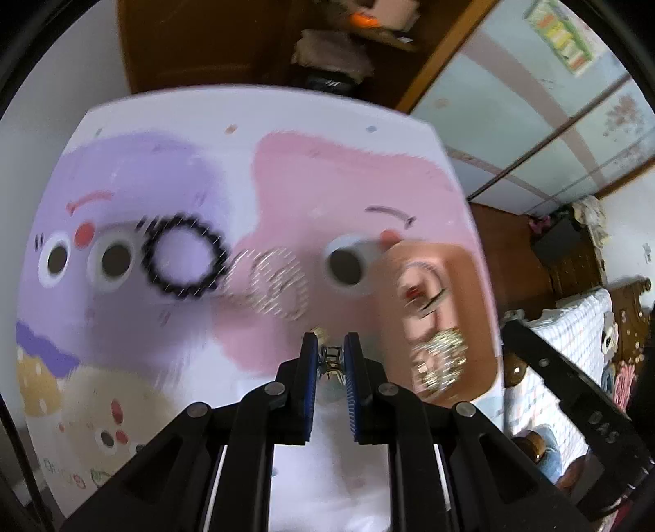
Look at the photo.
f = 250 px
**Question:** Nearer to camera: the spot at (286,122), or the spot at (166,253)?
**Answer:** the spot at (166,253)

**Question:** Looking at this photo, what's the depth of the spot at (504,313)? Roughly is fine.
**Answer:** 1267 millimeters

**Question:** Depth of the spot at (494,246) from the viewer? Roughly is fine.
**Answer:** 1390 millimeters

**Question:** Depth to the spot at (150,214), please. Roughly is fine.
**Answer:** 216 millimeters

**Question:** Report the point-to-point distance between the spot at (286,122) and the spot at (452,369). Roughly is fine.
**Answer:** 386 millimeters

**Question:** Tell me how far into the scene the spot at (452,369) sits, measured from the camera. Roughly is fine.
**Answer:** 256 millimeters

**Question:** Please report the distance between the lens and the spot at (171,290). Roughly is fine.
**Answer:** 199 millimeters

